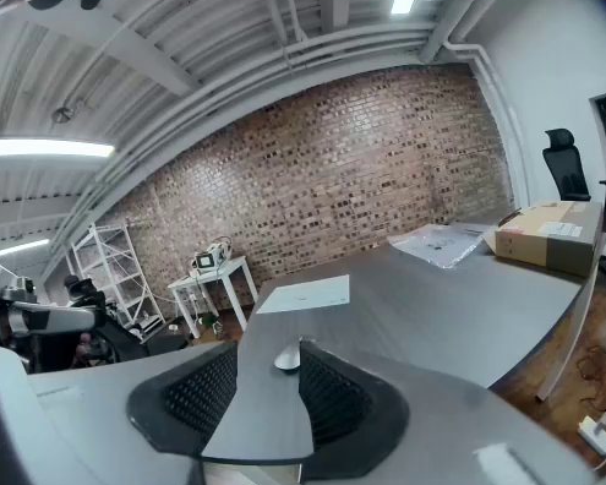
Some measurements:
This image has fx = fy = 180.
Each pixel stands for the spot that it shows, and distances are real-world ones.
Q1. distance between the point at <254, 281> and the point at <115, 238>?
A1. 9.1 ft

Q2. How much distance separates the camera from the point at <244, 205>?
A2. 6.9 ft

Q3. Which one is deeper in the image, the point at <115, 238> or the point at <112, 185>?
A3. the point at <115, 238>

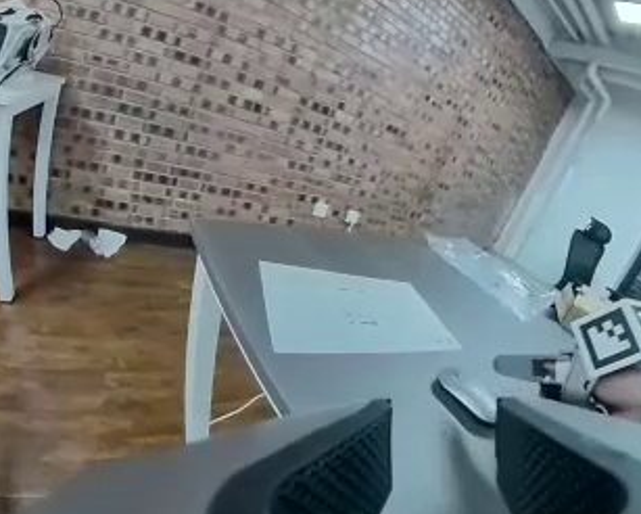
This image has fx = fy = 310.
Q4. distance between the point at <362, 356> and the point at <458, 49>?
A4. 7.6 ft

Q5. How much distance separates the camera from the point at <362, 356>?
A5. 1.4 ft

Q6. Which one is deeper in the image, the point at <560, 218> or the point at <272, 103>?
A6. the point at <560, 218>

